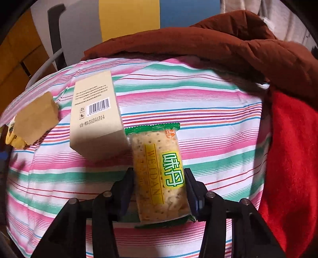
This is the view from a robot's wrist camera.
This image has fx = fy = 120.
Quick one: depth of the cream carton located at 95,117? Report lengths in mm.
96 millimeters
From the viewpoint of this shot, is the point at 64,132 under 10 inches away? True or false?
True
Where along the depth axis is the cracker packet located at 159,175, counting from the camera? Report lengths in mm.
102 millimeters
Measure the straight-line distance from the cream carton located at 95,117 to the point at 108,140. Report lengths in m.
0.024 meters
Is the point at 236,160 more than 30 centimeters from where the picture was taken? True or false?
False
